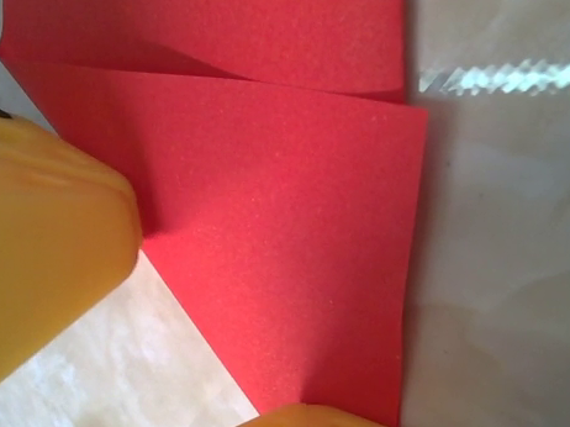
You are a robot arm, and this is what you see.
Relative to the camera, the point at [147, 227] sits at a depth of 3.8 inches.
From where the picture was taken, the point at [84, 121] is about 3.9 inches away.
Measured from the camera, the closer of the point at [215, 393] and the point at [458, 274] is the point at [458, 274].
Between the point at [93, 117] and the point at [228, 51], the one more in the foreground is the point at [228, 51].
The point at [116, 203] has a depth from the camera of 3.3 inches.
